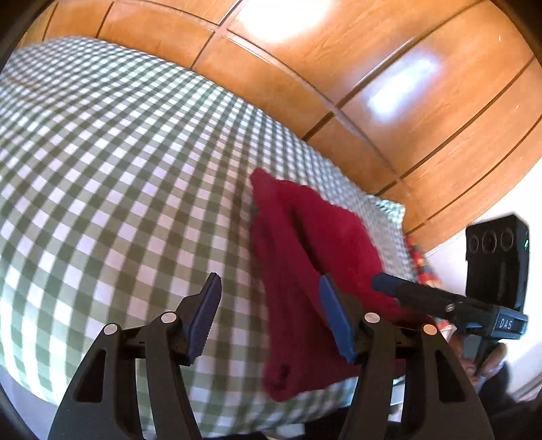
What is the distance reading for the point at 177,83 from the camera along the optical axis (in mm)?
313

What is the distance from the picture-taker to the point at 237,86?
461 millimetres

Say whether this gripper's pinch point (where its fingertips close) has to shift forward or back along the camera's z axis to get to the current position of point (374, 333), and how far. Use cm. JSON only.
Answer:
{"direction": "back", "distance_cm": 6.6}

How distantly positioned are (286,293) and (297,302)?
0.015 meters

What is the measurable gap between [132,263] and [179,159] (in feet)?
0.458

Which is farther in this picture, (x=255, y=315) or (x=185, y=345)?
(x=255, y=315)

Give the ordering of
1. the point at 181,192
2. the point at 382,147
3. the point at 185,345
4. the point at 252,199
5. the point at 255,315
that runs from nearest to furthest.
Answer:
the point at 185,345, the point at 255,315, the point at 181,192, the point at 252,199, the point at 382,147

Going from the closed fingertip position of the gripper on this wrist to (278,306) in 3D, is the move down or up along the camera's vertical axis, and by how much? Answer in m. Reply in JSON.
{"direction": "down", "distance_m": 0.043}

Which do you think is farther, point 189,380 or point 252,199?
point 252,199

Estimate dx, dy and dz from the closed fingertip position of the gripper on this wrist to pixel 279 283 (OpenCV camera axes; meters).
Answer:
(0.010, 0.023, 0.071)

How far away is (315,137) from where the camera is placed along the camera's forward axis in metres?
0.576

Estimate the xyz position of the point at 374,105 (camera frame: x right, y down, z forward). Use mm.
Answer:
(303, -348, 478)

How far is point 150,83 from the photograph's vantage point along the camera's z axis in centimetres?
26.3

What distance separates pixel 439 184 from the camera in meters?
0.677

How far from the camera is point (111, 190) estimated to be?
14.6cm

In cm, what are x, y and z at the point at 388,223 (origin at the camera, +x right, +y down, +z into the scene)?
(44.9, -0.7, 69.8)

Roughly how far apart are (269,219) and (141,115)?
22.8 cm

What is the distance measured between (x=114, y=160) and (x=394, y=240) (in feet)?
2.593

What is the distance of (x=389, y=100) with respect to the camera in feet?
1.492

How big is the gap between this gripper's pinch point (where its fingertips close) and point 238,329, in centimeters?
6.2

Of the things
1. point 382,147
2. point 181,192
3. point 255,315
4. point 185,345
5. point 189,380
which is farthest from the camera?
point 382,147

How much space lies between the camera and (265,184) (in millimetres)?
237

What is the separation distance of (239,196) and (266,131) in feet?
0.743

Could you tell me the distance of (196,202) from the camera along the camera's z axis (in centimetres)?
20.5

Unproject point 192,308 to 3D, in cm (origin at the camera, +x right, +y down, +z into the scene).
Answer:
(-3.3, 3.5, 7.9)

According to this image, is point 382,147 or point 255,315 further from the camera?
point 382,147

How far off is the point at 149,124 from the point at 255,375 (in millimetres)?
307
